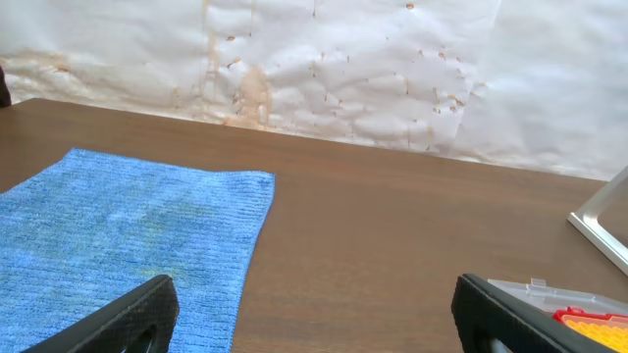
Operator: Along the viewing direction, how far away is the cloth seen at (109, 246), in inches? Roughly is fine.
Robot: ~12 in.
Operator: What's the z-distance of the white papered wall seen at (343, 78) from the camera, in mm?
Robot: ~558 mm.
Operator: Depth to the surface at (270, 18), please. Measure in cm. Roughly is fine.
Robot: ~52 cm.
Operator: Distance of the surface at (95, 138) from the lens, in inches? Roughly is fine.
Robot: ~19 in.
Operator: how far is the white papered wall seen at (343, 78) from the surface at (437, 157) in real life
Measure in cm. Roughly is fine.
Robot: ~23 cm.
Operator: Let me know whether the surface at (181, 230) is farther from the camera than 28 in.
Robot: No.
